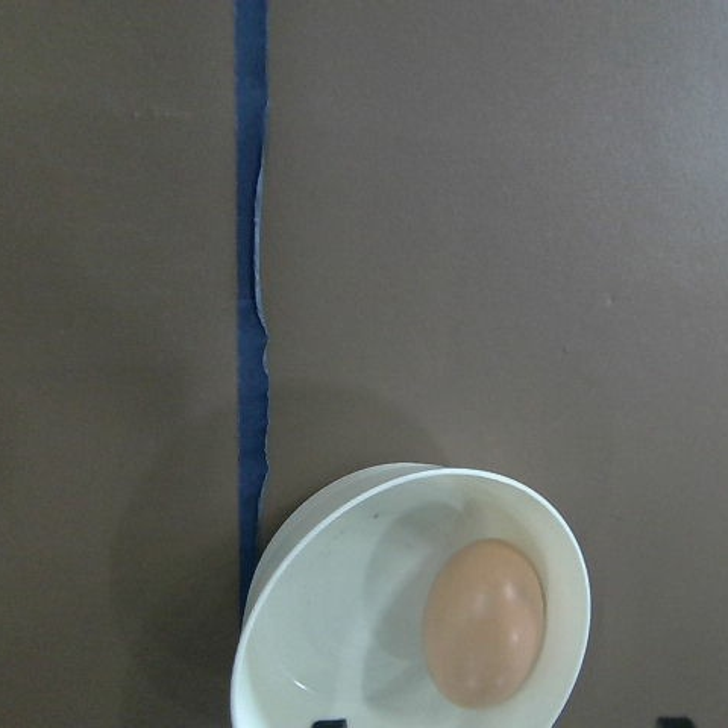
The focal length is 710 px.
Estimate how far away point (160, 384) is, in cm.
21.7
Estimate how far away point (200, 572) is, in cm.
23.2
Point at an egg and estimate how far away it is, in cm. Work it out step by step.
Location: (484, 621)
Edge pixels: (423, 623), (543, 623)
Span in the image = 543 - 423 = 120 px
True span ≈ 4.4 cm
Distance = focal length · true span / span in the image = 710 · 4.4 / 120 = 26.0 cm
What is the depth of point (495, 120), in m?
0.251
